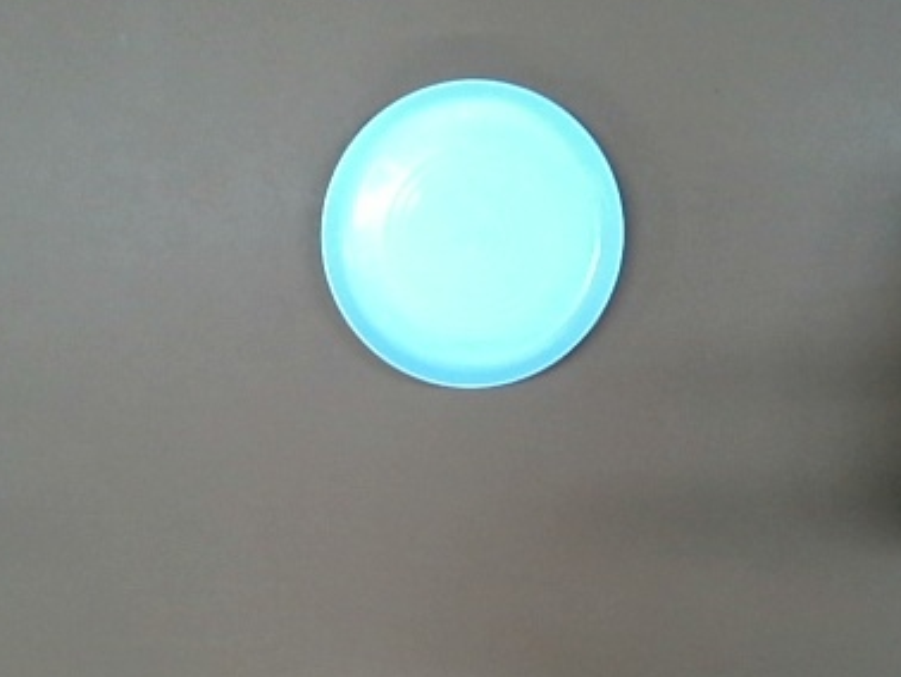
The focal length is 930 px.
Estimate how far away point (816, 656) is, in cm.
61.8
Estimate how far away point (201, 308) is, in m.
0.606
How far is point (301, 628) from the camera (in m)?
0.643
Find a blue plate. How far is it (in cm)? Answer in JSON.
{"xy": [473, 220], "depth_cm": 57.4}
